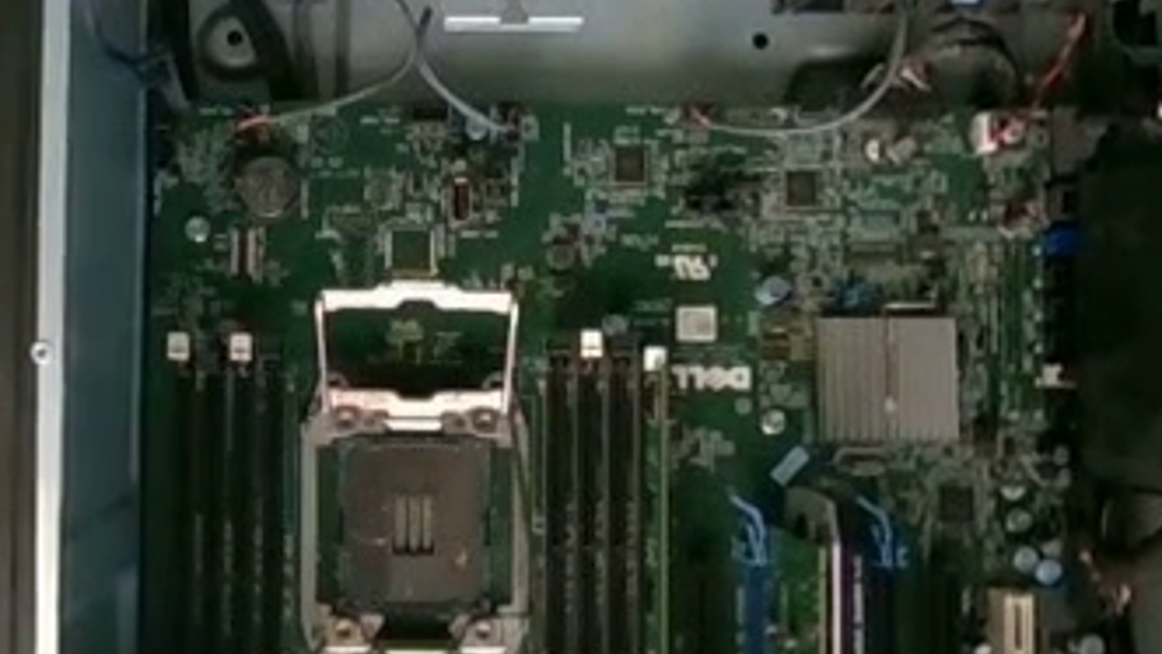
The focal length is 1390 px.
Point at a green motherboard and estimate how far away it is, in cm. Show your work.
Location: (778, 491)
Endpoints: (149, 515), (1062, 538)
Apparent size = √((1062 - 149)² + (538 - 515)²) = 913 px
Physical size ≈ 30.6 cm
Depth = focal length · physical size / apparent size = 1390 · 30.6 / 913 = 46.6 cm
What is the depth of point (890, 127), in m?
0.471
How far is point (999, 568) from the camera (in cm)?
46.1
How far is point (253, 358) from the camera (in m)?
0.466
